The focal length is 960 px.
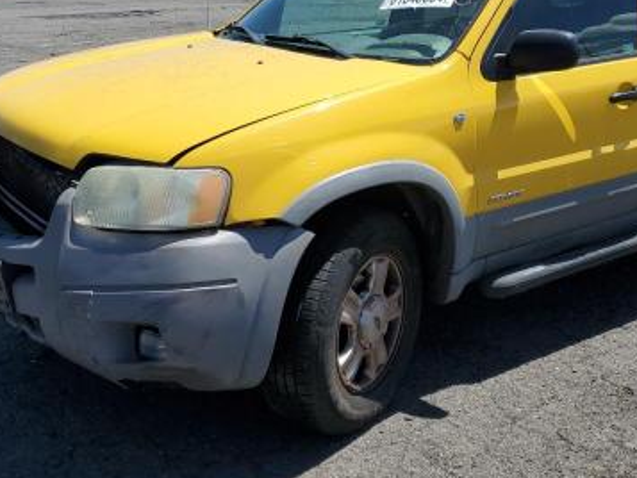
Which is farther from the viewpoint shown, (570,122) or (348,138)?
(570,122)

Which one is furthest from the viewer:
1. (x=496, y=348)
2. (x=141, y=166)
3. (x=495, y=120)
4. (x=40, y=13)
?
(x=40, y=13)

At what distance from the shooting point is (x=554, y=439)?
12.2 feet

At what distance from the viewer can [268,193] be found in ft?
10.5

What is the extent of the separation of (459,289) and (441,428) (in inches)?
22.7

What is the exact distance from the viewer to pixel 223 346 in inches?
126

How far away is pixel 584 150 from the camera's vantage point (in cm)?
423

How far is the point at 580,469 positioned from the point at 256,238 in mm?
1472

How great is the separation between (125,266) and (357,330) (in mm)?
996

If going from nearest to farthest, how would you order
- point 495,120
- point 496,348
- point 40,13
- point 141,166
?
point 141,166 → point 495,120 → point 496,348 → point 40,13

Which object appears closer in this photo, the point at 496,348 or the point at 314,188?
the point at 314,188

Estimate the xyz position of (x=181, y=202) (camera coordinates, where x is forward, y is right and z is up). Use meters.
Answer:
(3.11, -0.44, 0.12)

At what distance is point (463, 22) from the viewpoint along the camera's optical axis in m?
3.90

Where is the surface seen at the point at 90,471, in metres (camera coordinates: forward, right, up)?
(3.52, -0.80, -0.82)

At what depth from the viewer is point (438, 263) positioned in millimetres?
3907

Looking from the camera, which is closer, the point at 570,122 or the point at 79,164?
the point at 79,164

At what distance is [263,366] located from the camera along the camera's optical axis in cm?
331

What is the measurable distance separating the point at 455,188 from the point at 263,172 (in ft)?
3.02

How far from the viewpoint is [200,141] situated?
3155mm

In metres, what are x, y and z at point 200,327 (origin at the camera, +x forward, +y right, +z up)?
(3.14, -0.38, -0.28)

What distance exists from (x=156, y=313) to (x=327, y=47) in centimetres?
151

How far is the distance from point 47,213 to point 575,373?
2.36 metres

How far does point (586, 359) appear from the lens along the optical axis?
4435 millimetres
